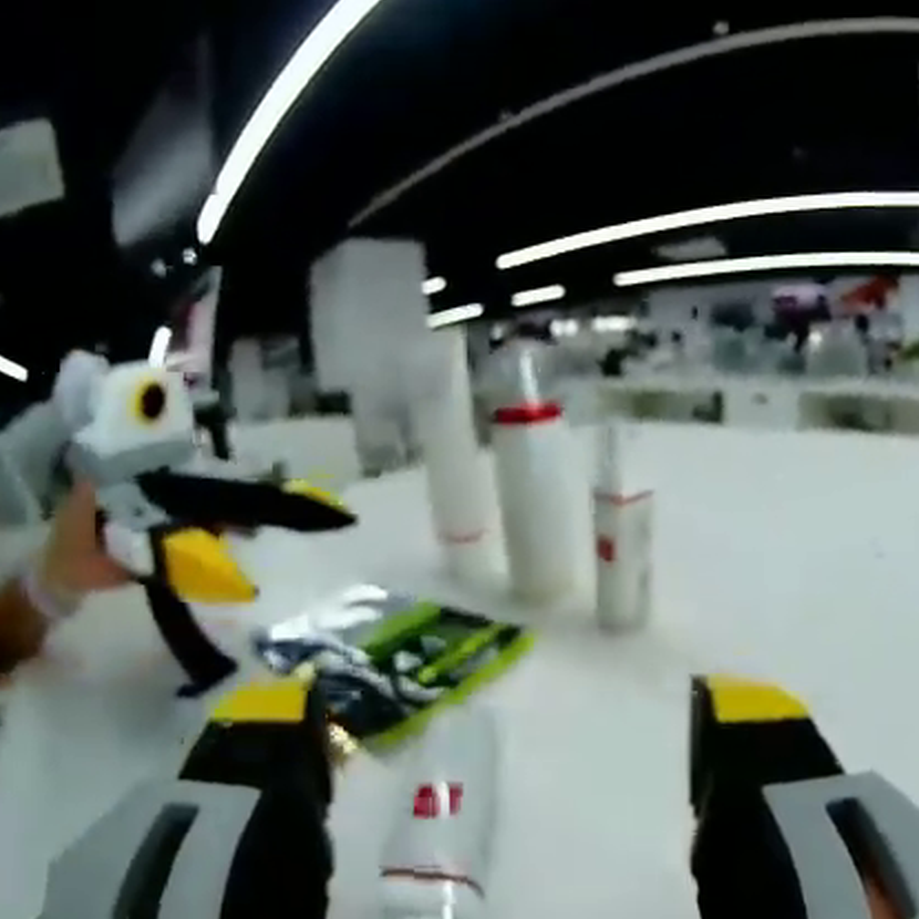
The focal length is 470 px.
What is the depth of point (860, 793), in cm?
4.7
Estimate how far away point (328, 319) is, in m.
4.392
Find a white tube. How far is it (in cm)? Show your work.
Position in the image: (439, 390)
Opposite edges: (424, 460), (479, 451)
Size in the image = √((479 − 424)² + (460 − 451)²) = 56 px
True size ≈ 4.4 cm
Distance from the camera = focal length × true size ÷ size in the image = 470 × 4.4 ÷ 56 = 36.9 cm
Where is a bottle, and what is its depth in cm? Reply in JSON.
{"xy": [435, 871], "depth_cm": 10.2}
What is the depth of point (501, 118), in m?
2.572
